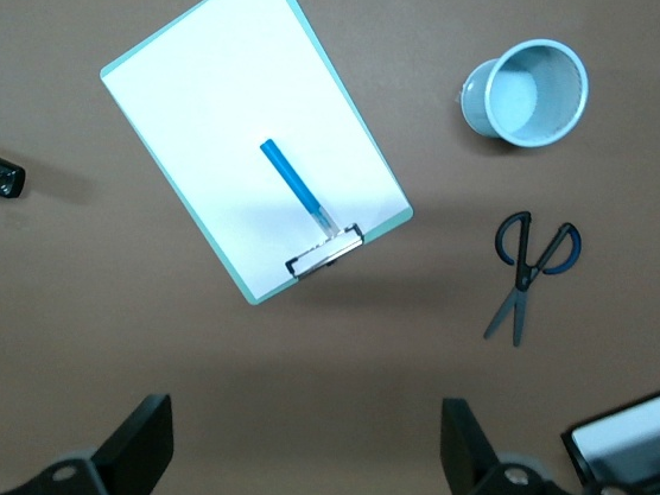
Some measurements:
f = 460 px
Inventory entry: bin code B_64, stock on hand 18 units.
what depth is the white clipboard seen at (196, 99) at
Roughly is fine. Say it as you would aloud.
fifty centimetres
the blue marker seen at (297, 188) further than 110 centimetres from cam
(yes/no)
no
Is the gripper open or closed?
The gripper is open, with its two fingers wide apart.
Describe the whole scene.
Several office items lie on a plain brown surface, seen from above. A clipboard with blank white paper holds a blue marker, with a light-blue cup and a pair of scissors to its right. Two dark gripper fingers show at the bottom, and parts of dark objects show at the left edge and lower right corner.
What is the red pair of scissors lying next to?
The scissors are black and blue, not red; they lie below the cup.
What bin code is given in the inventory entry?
B_64
